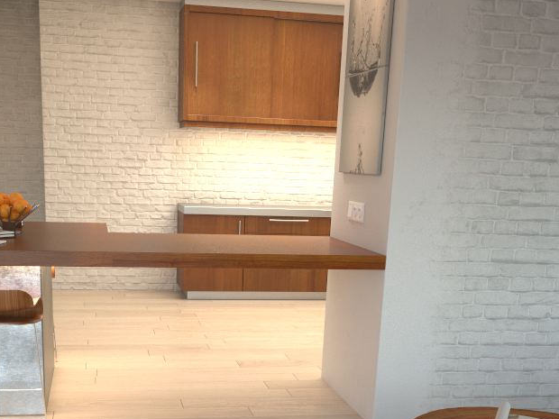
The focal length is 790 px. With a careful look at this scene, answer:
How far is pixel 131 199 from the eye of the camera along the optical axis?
26.7 feet

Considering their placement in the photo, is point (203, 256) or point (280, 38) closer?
point (203, 256)

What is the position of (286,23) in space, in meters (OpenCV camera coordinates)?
(0.05, -1.72, 8.01)

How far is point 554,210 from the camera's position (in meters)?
4.24

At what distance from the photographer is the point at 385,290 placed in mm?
4064

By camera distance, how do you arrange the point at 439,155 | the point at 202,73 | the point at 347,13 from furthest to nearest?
the point at 202,73
the point at 347,13
the point at 439,155

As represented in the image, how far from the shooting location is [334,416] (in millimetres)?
4250

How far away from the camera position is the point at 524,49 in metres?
4.13

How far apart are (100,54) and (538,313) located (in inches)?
208

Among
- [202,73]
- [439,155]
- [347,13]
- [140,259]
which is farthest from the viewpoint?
[202,73]

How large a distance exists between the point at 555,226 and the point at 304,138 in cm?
451

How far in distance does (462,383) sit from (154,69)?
16.6 feet

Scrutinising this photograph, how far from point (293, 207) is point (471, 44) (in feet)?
13.9

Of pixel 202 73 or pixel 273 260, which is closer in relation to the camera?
pixel 273 260

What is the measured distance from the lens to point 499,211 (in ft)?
13.7

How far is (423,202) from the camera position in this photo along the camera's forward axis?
4.07 m

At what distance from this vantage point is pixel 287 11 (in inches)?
314

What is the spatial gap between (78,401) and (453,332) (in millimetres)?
2112

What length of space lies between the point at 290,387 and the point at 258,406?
18.3 inches

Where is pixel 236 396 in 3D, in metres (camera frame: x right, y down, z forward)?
(-0.25, 1.09, 4.56)

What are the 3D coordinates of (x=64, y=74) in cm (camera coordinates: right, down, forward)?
(-208, -128, 794)

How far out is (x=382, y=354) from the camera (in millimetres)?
4087

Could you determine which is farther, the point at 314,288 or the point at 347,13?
the point at 314,288
